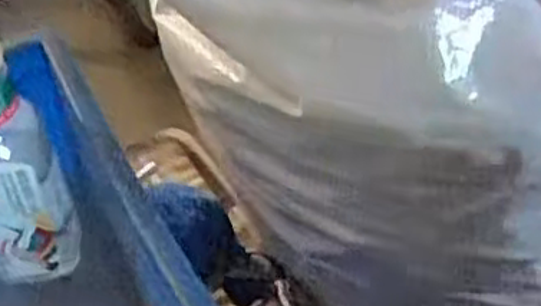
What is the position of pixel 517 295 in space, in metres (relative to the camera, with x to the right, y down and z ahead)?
(0.136, 0.078, 0.523)

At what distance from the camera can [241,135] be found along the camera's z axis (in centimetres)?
51.5

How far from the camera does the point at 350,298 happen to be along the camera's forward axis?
589 mm

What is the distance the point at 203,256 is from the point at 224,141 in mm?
190

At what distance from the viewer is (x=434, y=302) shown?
1.769ft

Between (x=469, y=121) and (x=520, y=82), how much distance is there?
28 millimetres

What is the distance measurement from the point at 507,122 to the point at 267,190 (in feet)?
0.537

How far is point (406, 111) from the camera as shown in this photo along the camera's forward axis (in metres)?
0.419

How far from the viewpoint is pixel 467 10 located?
1.385ft

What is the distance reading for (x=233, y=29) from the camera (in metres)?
0.422

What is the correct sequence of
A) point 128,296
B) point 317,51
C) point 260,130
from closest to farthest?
point 317,51 < point 260,130 < point 128,296

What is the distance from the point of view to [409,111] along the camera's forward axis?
0.419 m

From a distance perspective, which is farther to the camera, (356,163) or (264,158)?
(264,158)

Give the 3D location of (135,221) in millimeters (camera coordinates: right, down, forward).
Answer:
(-76, 39, 530)

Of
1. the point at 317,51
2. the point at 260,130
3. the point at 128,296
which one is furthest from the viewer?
the point at 128,296

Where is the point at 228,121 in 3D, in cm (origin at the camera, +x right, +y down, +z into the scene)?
(-2.3, -1.7, 51.2)

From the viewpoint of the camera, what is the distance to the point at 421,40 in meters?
0.414

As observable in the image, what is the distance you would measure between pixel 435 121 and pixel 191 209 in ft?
1.009

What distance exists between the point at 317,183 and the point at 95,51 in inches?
45.85

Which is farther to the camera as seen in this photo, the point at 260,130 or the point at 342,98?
the point at 260,130

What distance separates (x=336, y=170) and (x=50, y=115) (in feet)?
0.822

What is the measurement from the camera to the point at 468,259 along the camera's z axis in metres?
0.492
